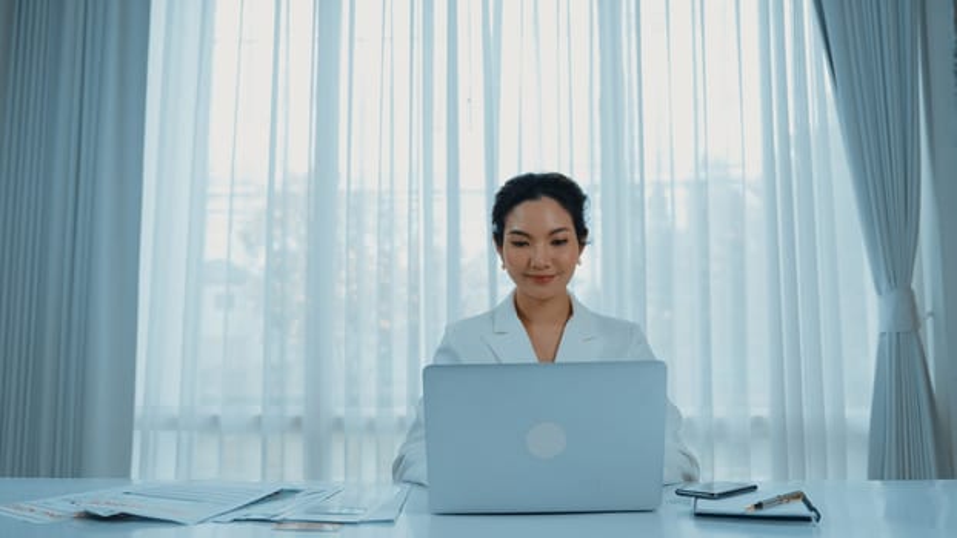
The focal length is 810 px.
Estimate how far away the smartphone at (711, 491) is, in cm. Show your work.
Edge pixels: (674, 493), (757, 488)
True size parallel to the image plane ≈ 14.1 cm
Apparent size = √((757 - 674)² + (493 - 488)²) = 83 px
Depth = focal length · true size / apparent size = 810 · 14.1 / 83 = 137.6 cm
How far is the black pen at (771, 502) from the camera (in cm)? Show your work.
Edge pixels: (745, 509), (805, 494)
True size parallel to the image plane ≈ 9.4 cm
Apparent size = √((805 - 745)² + (509 - 494)²) = 62 px
Depth = focal length · true size / apparent size = 810 · 9.4 / 62 = 122.8 cm
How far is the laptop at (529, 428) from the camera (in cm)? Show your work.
Edge pixels: (424, 440), (664, 436)
True size parallel to the image plane ≈ 35.1 cm
Apparent size = √((664 - 424)² + (440 - 436)²) = 240 px
Depth = focal length · true size / apparent size = 810 · 35.1 / 240 = 118.5 cm
